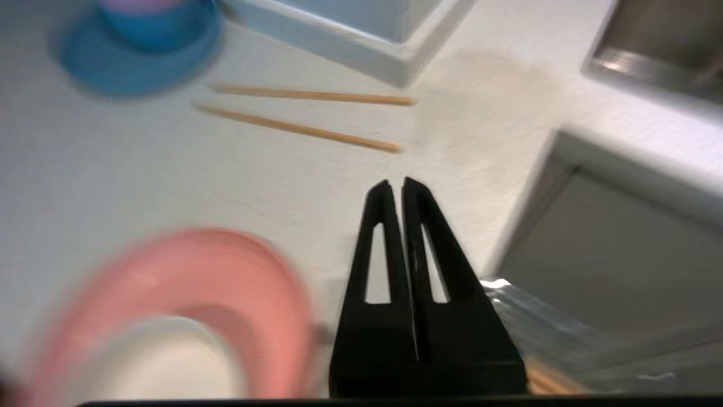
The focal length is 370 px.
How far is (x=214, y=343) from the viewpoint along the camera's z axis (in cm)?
27.6

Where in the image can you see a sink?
[660,50]

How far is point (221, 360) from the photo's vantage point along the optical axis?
272mm

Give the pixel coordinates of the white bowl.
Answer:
(152,361)

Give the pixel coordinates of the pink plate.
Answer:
(248, 282)

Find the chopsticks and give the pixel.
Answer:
[299,129]

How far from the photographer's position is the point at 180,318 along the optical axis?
280mm
